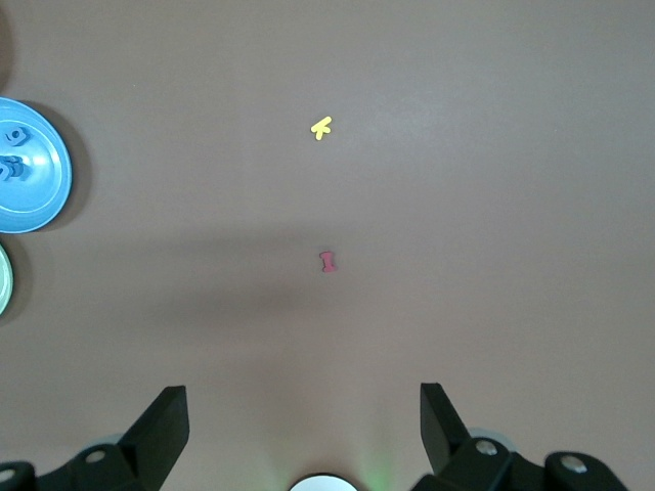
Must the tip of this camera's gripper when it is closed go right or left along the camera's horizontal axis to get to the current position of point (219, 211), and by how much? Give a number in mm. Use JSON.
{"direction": "left", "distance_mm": 161}

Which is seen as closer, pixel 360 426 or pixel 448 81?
pixel 448 81

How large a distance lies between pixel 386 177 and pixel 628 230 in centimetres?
39.1

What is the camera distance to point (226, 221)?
2.031 feet

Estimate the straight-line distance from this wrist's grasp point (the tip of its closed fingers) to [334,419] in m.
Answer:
0.575

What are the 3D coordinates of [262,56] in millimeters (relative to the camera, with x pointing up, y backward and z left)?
(276, -571, 97)

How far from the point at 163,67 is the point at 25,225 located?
0.323 meters

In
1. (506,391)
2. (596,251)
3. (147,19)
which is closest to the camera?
(147,19)

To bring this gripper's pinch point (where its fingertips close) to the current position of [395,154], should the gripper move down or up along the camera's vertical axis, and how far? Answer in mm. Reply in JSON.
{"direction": "up", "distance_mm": 199}

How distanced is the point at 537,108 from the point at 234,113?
0.449 m

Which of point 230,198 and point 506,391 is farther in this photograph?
point 506,391

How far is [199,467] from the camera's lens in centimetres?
70.7

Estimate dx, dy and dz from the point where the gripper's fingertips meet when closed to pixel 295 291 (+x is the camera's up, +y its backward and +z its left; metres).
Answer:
(-0.011, -0.476, 0.045)

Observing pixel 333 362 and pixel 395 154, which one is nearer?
pixel 395 154

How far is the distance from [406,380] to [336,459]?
7.76 inches

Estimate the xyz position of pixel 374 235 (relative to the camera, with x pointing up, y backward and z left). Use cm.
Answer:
(1.8, -62.1, -6.9)

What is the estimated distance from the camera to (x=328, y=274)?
63.5cm

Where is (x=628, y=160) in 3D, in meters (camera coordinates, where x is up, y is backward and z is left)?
(0.132, -0.593, -0.453)

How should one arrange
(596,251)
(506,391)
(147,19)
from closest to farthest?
(147,19) → (596,251) → (506,391)

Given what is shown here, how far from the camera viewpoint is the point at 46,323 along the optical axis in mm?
657

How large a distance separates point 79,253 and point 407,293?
533mm

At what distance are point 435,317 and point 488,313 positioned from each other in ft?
0.286

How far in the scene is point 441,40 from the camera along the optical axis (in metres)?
0.564

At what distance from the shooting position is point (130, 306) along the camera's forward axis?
0.649 meters

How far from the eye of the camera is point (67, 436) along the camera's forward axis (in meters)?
0.697

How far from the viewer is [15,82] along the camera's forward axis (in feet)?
1.907

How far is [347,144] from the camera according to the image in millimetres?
594
